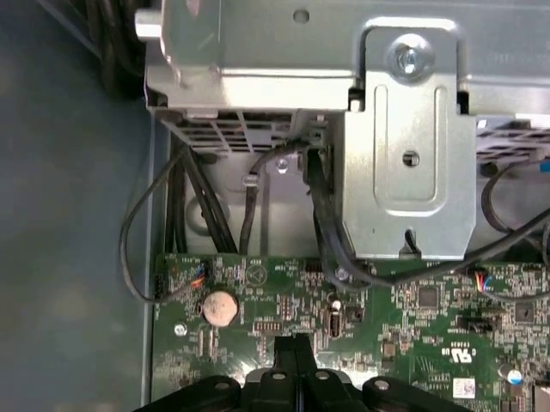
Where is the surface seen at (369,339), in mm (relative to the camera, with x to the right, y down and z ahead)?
(57, 77, 201)

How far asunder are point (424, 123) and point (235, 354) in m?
0.16

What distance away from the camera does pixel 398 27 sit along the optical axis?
124 mm

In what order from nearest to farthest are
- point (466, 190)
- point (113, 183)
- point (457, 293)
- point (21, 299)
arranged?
point (21, 299)
point (466, 190)
point (113, 183)
point (457, 293)

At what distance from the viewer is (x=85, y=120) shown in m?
0.13

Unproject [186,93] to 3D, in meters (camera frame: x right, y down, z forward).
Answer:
(-0.032, -0.043, 0.125)

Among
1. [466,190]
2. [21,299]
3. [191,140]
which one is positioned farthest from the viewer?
[191,140]

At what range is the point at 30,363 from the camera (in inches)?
3.95

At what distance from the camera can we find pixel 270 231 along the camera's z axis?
218 millimetres

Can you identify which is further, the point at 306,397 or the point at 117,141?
the point at 117,141

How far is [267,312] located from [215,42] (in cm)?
14.7

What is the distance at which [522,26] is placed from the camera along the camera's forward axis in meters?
0.12

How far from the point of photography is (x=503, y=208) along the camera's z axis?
217mm

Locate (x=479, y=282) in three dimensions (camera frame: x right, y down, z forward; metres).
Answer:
(0.112, 0.040, 0.183)

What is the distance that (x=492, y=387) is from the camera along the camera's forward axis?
199 millimetres

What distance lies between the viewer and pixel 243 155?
0.22 meters

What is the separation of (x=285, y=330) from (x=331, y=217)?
0.321ft

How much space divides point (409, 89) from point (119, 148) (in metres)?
0.13

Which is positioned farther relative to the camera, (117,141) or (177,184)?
(177,184)

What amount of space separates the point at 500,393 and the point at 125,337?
215mm

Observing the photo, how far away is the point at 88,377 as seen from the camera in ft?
0.44

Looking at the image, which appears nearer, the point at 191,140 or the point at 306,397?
the point at 306,397

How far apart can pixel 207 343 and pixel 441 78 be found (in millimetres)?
179
